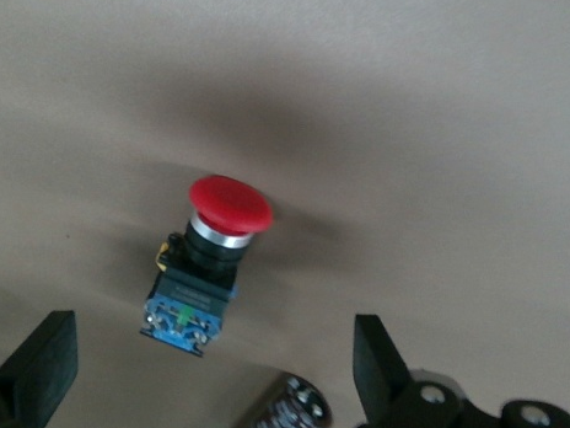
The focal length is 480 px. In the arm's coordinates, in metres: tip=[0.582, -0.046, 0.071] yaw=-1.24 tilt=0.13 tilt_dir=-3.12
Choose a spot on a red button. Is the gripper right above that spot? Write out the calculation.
Red button: pixel (232, 207)
Going straight down, the gripper lands at: (230, 261)
Error right in the picture ≈ 0.001 m
Error up in the picture ≈ 0.024 m
Picture right, in the arm's axes = (cos(yaw), sin(yaw)) = (cos(-1.24), sin(-1.24)) = (0.325, -0.946)
Picture up, in the arm's axes = (-sin(yaw), cos(yaw)) = (0.946, 0.325)
Move = error right × picture right + error up × picture up = 0.001 × (0.325, -0.946) + 0.024 × (0.946, 0.325) = (0.023, 0.007) m
New position = tip + move = (0.582, -0.046) + (0.023, 0.007) = (0.605, -0.039) m
Distance to move = √(0.023² + 0.007²) = 0.024 m
Lined up (within 0.02 m)? 0.024 ≥ 0.02, so no
